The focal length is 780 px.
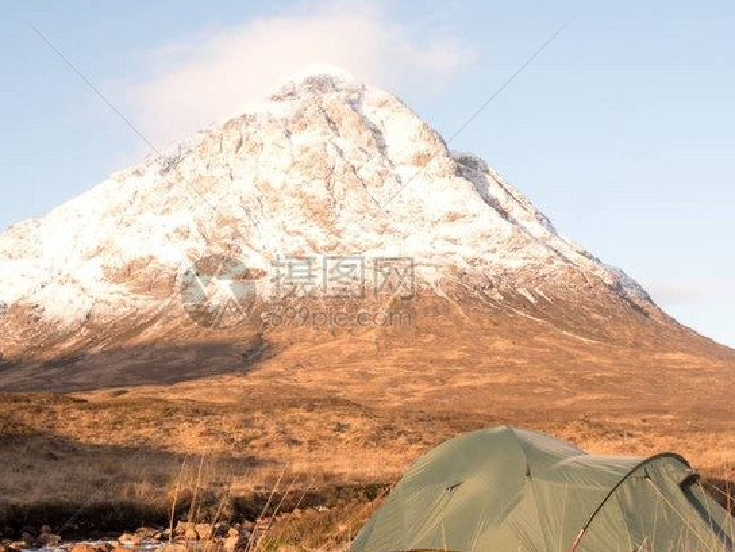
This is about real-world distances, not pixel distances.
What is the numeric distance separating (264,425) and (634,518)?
105ft

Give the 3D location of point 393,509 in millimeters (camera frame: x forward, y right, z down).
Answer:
(14067, 457, 4196)

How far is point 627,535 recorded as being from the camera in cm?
1181

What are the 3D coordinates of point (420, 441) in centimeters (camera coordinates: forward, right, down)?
(3918, 260, 827)

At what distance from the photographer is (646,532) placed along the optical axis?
39.5 ft

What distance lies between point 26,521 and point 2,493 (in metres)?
2.47

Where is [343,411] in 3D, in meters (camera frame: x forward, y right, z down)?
(47.82, -1.49, 8.36)

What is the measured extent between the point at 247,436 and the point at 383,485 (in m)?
15.1

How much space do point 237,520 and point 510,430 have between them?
9.61 meters

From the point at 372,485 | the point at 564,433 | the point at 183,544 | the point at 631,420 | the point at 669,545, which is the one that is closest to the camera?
the point at 669,545

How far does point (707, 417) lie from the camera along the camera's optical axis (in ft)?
215

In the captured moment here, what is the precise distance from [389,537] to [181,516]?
9.04m

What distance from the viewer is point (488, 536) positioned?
1248 centimetres

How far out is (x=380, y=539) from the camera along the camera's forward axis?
13.6m

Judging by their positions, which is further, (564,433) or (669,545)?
(564,433)

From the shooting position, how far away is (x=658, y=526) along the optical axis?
39.9 ft

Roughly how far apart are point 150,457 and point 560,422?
2632cm

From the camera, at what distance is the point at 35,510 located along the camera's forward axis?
62.6 ft

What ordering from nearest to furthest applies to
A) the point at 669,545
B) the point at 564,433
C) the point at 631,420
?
the point at 669,545 < the point at 564,433 < the point at 631,420

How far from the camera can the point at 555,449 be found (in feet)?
45.7

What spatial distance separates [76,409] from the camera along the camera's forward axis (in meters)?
41.8

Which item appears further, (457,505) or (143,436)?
(143,436)

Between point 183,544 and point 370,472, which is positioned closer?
point 183,544
